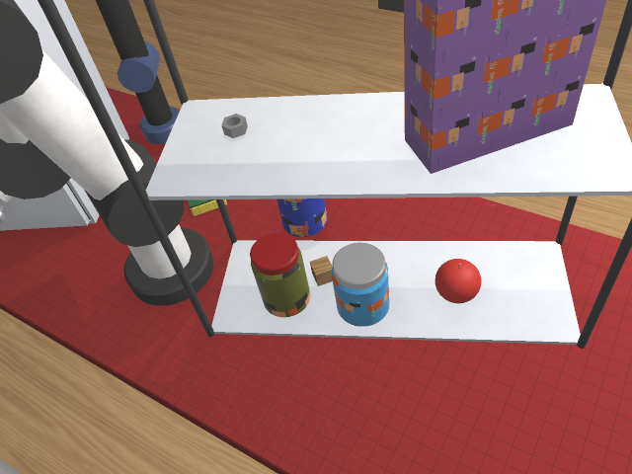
Q: I need to know if the cube near (321,271) is closer than 130 cm to the camera.
A: yes
Q: Taking depth into account, what's the distance between the jar near (279,275) and the cube near (321,271)?
A: approx. 10.3 cm
Q: what's the gap in depth from the jar near (279,275) to the surface at (258,78)
A: approx. 191.6 cm
Q: Give the depth of the nut near (234,125) relative to the camera.
A: approx. 65.0 cm
Q: Between the nut near (234,125) and the surface at (74,378), how far is it?
A: approx. 135.2 cm
Q: Would the surface at (448,336) be farther from the viewpoint than the surface at (74,378)?
A: no
Q: If I'm looking through this camera, how far away is the surface at (491,290)?
A: approx. 80.3 cm
Q: Guess how far the surface at (324,260) is from the lens.
A: approx. 84.1 cm
